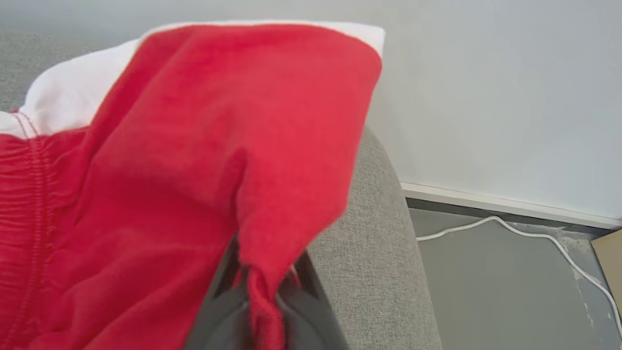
Checking: how far is the spot at column 501, row 282 from my camera right now?

68.0 cm

Next, the distance between the spot at column 459, row 33 and the spot at column 437, row 23.

2.9 cm

Find the distance between the spot at column 551, row 10 and the camera.

42.3 cm

Could you work out the distance between the spot at column 551, row 10 and the spot at column 595, row 36?

7.3 cm

